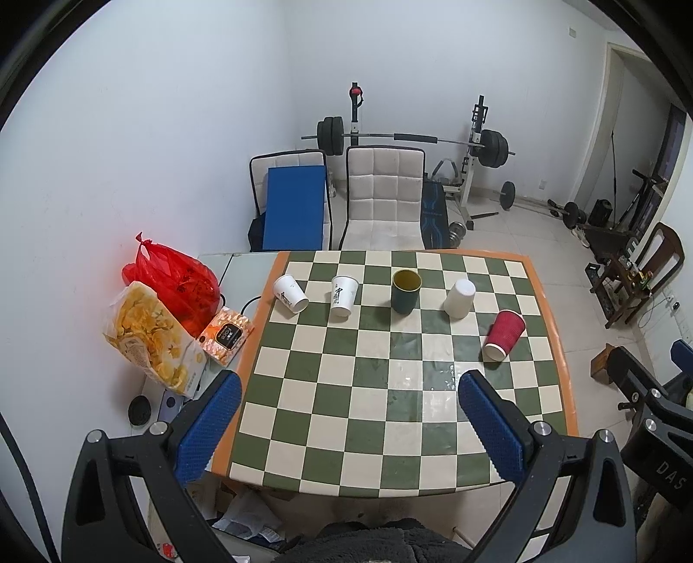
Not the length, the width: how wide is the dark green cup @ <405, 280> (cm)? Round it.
About 7 cm.
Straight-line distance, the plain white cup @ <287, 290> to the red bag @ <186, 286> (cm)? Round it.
Somewhere around 28 cm.
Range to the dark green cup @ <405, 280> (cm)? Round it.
Its depth is about 65 cm.
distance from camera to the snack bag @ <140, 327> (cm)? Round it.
I'd estimate 40 cm.
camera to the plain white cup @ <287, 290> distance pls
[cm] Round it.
Approximately 67 cm.
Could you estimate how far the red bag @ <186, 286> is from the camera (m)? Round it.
Estimated at 0.60 m.
